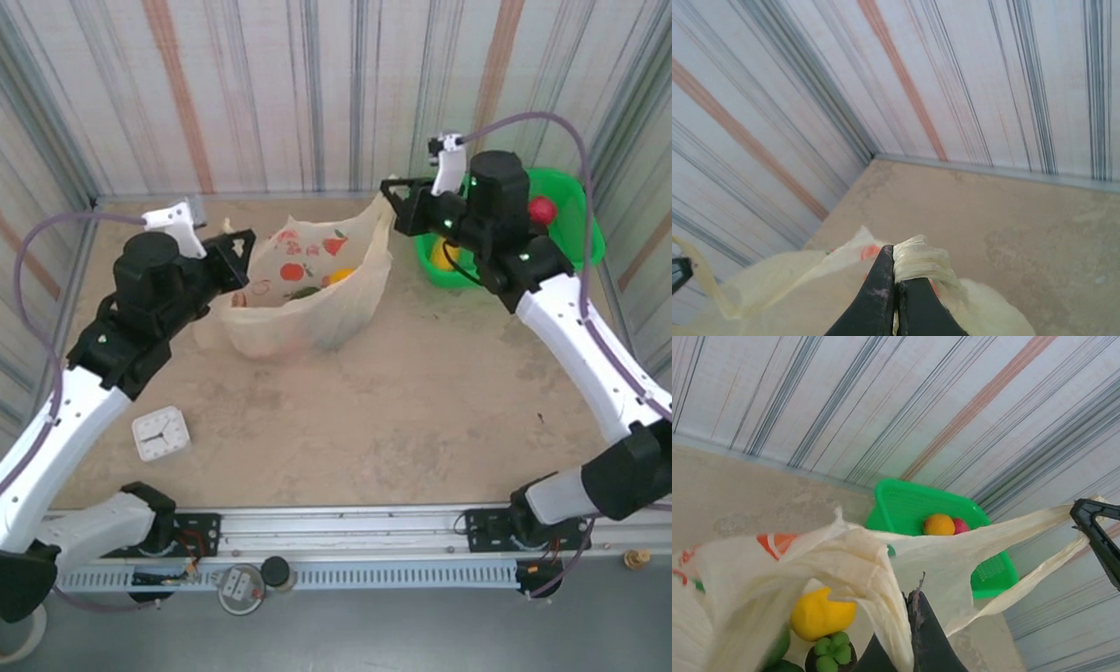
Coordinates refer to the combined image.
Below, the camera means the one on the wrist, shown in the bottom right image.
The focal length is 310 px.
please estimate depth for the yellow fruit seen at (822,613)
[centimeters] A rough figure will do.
Along the camera's viewing axis, the yellow fruit seen at (822,613) is 37 cm out.
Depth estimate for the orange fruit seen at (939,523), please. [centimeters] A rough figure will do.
The orange fruit seen at (939,523) lies at roughly 73 cm from the camera.
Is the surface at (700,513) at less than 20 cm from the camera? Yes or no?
no
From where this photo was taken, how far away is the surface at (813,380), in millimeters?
The camera is separated from the surface at (813,380) by 523 mm.
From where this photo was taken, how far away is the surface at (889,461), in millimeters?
Looking through the camera, the surface at (889,461) is about 726 mm away.
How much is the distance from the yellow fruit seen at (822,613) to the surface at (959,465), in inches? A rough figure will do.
Between the yellow fruit seen at (822,613) and the surface at (959,465), the distance is 22 in.
